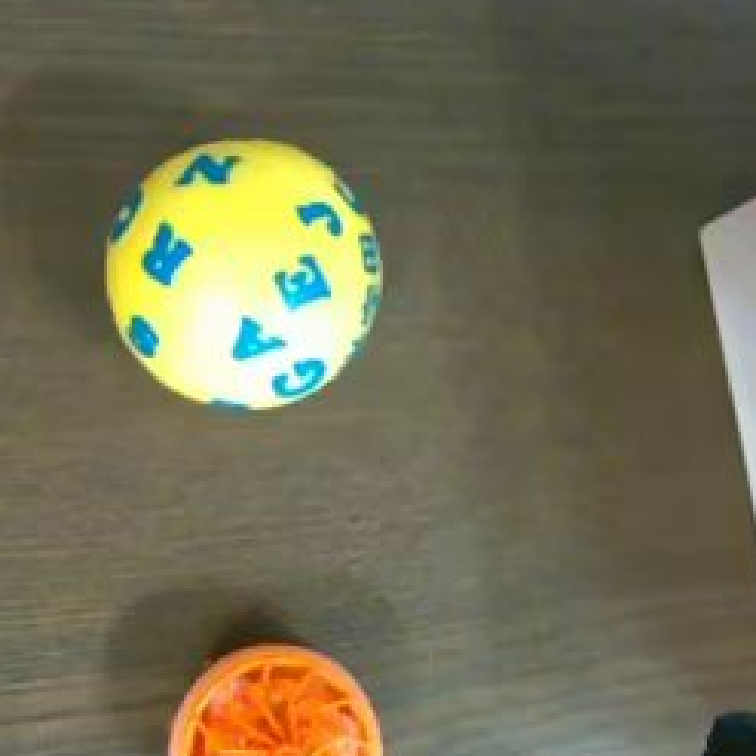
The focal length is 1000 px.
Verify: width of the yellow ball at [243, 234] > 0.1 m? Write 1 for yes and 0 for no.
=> 0
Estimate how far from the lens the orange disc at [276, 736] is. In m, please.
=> Its depth is about 0.237 m.
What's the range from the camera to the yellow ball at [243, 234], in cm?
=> Around 21.6 cm.
